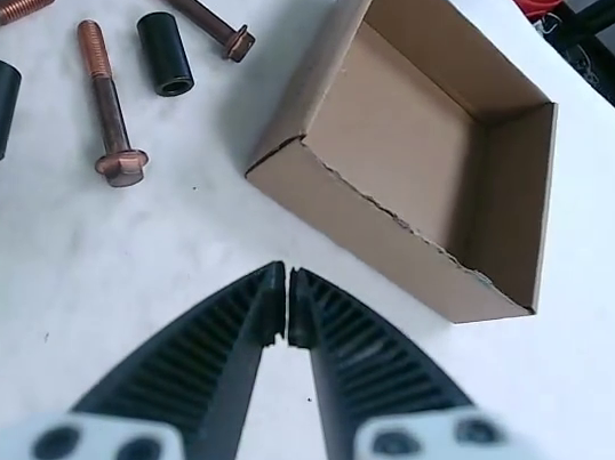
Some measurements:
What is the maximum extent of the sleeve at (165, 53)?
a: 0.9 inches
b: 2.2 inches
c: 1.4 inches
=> c
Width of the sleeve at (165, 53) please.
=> 0.6 inches.
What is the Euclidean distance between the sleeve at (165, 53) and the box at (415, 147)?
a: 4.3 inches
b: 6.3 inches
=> b
